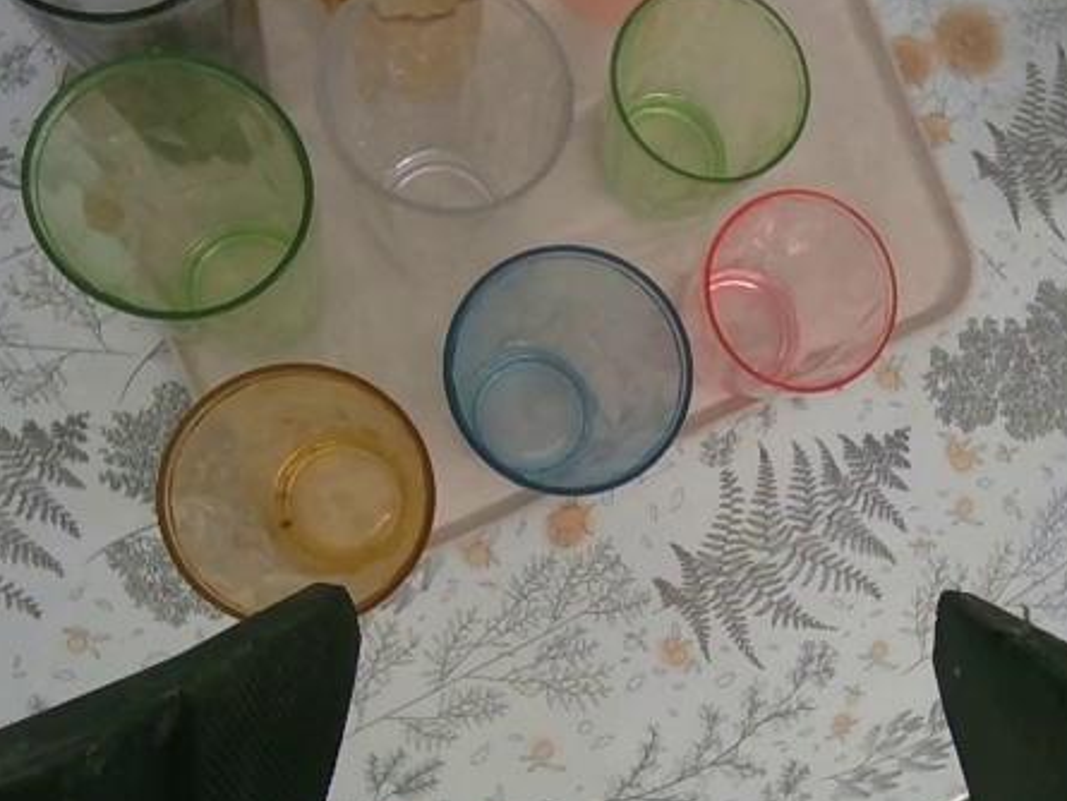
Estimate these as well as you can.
1. Relative to the pink translucent plastic tumbler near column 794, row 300, is steering to the left a move away from or toward it?
a: toward
b: away from
b: away from
2. Would turning the camera to the right make the pink translucent plastic tumbler drift toward the edge of the frame?
a: no
b: yes
a: no
